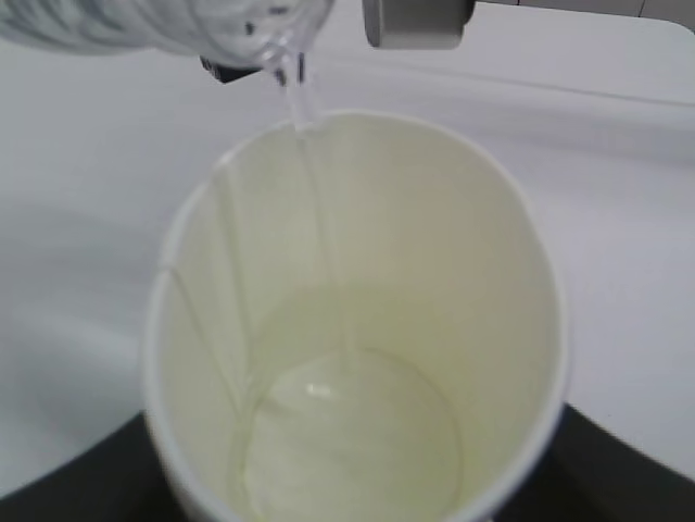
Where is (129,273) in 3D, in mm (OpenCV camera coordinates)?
(-99, 14, 245)

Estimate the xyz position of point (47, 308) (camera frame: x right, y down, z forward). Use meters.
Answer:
(-0.129, 0.028, 0.231)

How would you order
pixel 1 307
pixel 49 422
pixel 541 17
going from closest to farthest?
pixel 49 422, pixel 1 307, pixel 541 17

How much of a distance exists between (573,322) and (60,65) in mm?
402

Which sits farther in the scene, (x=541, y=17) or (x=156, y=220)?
(x=541, y=17)

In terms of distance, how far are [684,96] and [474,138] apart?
14.9 centimetres

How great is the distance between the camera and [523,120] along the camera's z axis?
33.2 centimetres

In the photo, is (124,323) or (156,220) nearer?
(124,323)

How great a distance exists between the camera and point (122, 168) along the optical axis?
1.006 ft

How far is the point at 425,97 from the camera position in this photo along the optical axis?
358 mm

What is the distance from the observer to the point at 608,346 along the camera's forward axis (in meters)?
0.21

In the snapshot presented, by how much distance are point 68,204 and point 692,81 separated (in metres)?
0.40

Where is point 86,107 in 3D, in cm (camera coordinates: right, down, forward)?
(-17.4, -9.1, 36.0)

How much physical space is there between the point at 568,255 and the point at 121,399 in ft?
0.65

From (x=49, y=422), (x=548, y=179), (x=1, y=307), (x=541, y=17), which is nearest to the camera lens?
(x=49, y=422)

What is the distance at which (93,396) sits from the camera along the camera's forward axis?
0.652 feet

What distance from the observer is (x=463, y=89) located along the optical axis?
1.193ft

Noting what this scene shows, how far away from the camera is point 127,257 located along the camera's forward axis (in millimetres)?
253

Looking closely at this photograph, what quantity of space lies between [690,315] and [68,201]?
0.30 m

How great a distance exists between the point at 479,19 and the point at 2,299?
0.40 metres

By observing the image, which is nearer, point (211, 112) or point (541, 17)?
point (211, 112)

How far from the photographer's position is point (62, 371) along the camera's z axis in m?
0.21

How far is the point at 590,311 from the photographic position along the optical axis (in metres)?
0.22
